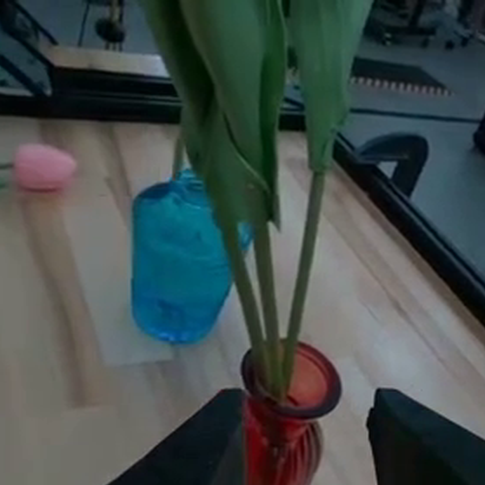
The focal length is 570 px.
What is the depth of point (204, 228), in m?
0.301
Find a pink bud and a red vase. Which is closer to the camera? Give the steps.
Pink bud: at (44, 167), depth ≈ 42.0 cm
Red vase: at (280, 423), depth ≈ 19.7 cm
Compare the depths: 19.7 < 42.0
Closer: red vase
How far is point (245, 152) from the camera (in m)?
0.121
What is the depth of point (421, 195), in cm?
244.4
